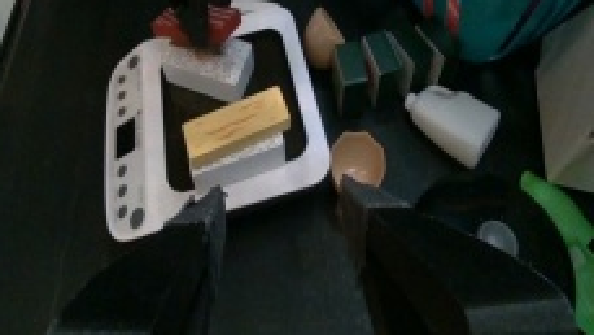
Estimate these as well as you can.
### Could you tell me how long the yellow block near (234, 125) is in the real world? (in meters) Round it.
0.07 m

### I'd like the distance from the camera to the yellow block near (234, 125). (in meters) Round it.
0.30 m

